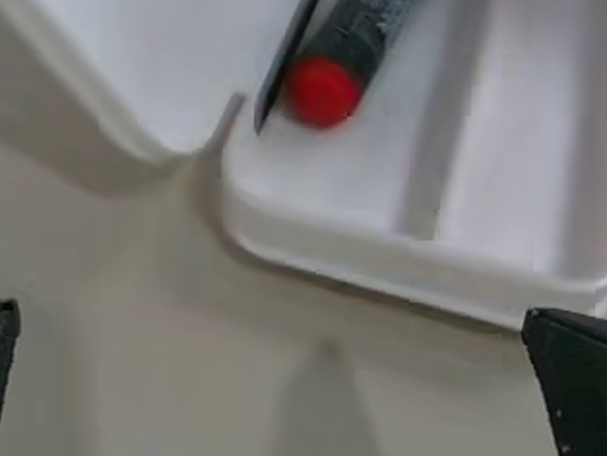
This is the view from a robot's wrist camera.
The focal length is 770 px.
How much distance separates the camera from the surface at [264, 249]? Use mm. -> 165 mm
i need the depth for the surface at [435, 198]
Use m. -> 0.181 m
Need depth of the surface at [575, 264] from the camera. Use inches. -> 6.8 in
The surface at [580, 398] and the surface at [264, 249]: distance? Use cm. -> 8.4 cm
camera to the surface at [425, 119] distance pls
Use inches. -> 7.7 in
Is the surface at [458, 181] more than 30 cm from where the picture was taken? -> no
